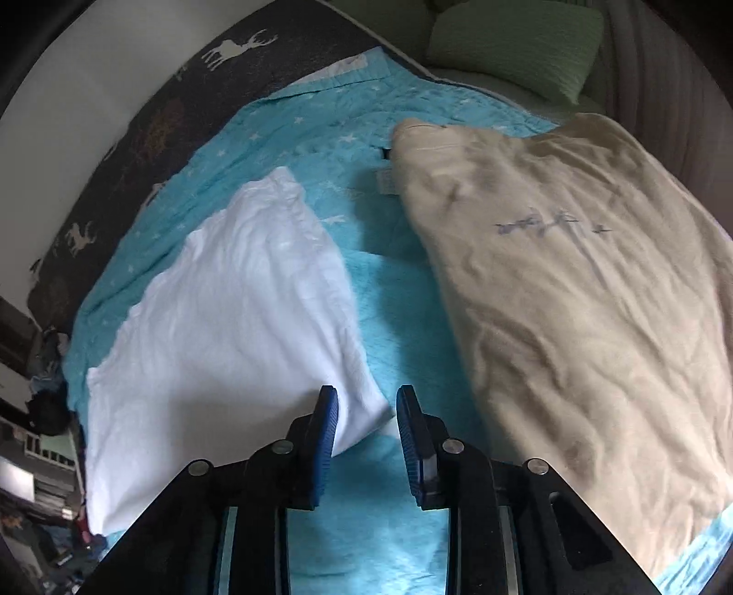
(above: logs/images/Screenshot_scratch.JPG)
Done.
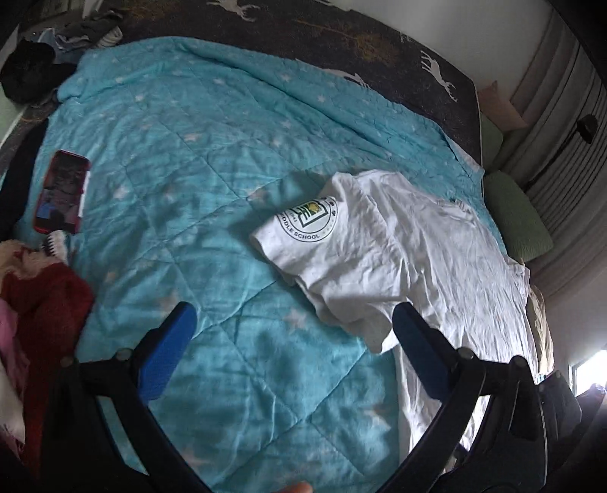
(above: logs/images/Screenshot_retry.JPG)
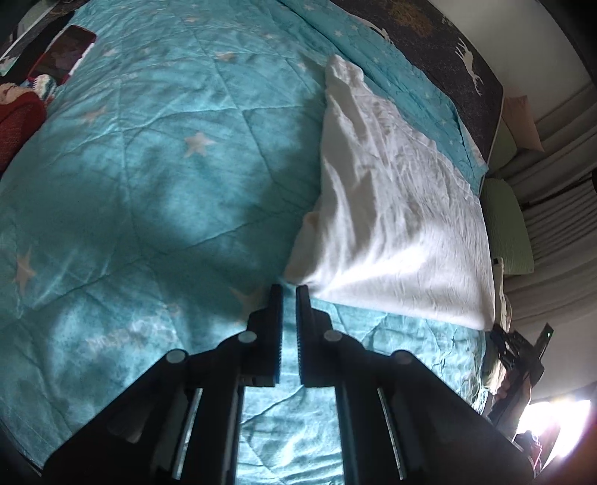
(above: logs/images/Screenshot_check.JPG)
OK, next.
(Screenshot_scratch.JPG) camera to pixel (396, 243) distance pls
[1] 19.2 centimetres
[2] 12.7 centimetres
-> 1
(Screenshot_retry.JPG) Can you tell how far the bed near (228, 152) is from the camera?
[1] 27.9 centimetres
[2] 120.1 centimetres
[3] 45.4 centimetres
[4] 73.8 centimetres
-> 1
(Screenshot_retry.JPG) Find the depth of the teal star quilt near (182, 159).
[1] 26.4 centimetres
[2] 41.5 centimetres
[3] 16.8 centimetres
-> 1
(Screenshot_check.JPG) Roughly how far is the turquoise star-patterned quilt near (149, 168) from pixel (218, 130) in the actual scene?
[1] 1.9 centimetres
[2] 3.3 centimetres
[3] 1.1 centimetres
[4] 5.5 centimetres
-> 4
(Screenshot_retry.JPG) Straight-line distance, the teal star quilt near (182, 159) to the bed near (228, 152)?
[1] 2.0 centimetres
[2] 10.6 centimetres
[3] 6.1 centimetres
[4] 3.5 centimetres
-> 3
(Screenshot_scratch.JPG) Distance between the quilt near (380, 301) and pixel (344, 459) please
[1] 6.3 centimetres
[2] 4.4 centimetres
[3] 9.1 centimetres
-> 3
